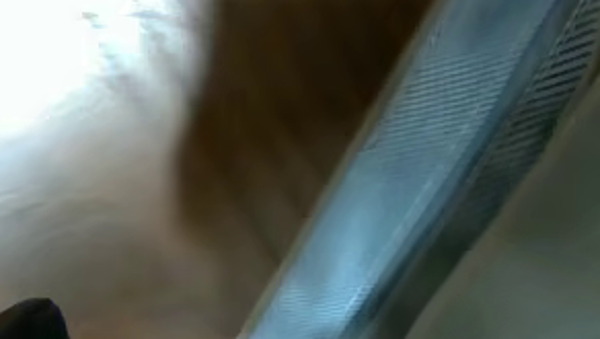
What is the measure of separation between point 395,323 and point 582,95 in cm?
5.7

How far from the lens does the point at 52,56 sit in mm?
110

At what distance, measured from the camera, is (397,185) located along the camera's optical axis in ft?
0.382

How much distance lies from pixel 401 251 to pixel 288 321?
0.088 feet

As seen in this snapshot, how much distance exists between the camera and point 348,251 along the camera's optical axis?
0.408 ft

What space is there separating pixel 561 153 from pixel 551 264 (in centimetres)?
2.3

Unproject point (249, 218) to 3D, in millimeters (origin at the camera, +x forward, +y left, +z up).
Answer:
(122, 8, -9)

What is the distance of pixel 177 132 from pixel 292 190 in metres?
0.022

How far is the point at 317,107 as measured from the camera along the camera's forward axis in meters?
0.111

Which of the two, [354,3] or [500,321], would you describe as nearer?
[354,3]

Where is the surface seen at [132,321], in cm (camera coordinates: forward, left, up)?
(13.6, 3.1, -2.9)

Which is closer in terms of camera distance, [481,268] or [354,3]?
[354,3]

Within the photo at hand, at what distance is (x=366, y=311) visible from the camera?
13.1cm

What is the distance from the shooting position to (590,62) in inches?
4.03

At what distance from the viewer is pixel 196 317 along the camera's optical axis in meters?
0.134

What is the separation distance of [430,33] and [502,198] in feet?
0.110

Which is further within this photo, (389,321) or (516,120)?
(389,321)

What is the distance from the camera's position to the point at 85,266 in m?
0.130

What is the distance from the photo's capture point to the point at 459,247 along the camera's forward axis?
122 mm

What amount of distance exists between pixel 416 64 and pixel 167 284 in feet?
0.206

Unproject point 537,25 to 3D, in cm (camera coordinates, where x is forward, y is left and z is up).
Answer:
(10.0, -3.7, 2.2)
